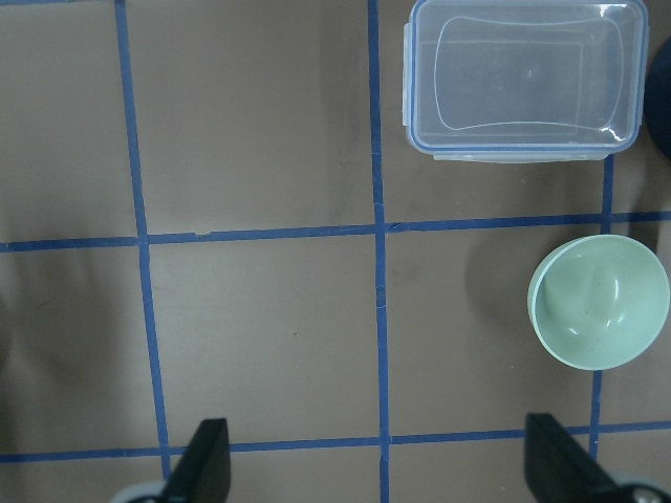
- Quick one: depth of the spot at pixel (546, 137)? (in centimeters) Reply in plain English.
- The camera's distance to the spot at pixel (546, 137) comes out to 42.1 cm.
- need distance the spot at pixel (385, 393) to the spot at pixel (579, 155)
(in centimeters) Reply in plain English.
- The real-world distance between the spot at pixel (385, 393) and the spot at pixel (579, 155) is approximately 30.7 cm.
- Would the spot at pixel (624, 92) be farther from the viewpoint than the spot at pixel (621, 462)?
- No.
